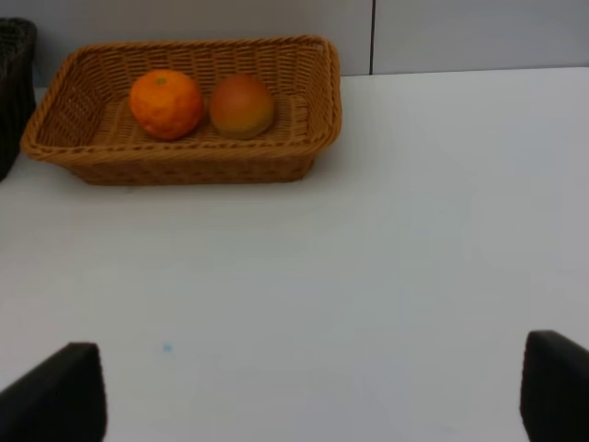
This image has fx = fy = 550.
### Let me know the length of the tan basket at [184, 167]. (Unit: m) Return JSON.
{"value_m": 0.300}

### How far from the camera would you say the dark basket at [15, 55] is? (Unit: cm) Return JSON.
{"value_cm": 56.2}

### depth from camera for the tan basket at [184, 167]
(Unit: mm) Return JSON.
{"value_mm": 530}

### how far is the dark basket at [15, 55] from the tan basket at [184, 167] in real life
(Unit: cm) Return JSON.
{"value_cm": 21.2}

